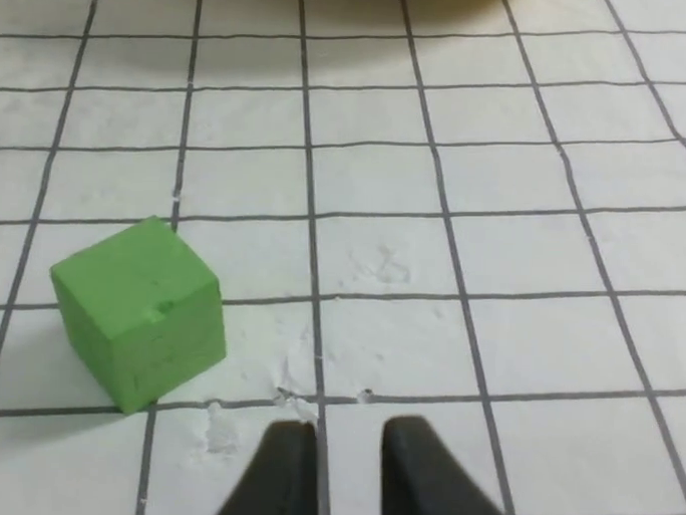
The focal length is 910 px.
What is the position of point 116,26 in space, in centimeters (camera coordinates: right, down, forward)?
(-9.9, -10.1, 39.4)

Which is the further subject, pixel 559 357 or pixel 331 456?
pixel 559 357

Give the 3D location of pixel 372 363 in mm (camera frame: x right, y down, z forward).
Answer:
(9, 31, 268)

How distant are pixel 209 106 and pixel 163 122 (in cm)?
2.0

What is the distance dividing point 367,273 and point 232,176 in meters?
0.068

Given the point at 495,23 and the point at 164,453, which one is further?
the point at 495,23

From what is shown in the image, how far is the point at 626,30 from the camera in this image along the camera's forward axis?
395 millimetres

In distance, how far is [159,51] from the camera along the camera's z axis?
0.381 meters

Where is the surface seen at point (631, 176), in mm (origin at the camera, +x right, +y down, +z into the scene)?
(103, -29, 329)

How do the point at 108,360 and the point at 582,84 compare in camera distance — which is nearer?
the point at 108,360

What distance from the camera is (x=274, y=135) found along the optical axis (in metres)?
0.343

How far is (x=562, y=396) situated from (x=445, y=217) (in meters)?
0.078

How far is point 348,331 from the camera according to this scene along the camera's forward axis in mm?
276

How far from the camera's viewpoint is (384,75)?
37.0 centimetres

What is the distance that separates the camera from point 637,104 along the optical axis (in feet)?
1.177

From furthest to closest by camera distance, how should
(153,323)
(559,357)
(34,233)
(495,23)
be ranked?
1. (495,23)
2. (34,233)
3. (559,357)
4. (153,323)

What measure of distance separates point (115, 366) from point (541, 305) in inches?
5.17

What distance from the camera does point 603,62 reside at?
37.9cm

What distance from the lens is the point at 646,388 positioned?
0.868 feet

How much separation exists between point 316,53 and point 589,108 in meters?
0.113

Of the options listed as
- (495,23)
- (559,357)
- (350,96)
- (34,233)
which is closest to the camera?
(559,357)

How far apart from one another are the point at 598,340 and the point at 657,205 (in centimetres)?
6.8

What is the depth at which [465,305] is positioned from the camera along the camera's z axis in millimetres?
285
